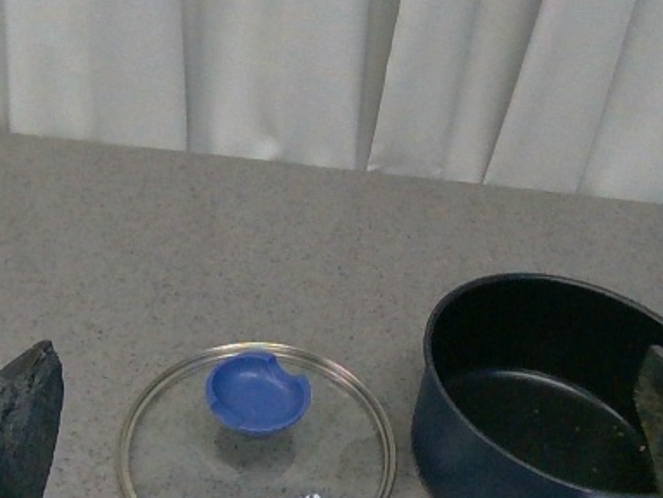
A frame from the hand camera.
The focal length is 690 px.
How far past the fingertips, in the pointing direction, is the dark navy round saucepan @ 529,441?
23.6 cm.

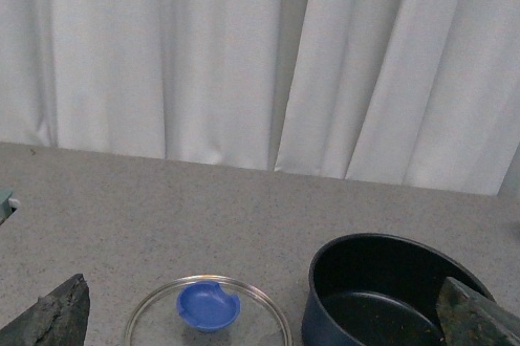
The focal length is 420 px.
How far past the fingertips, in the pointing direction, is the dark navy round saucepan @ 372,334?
23.6 cm.

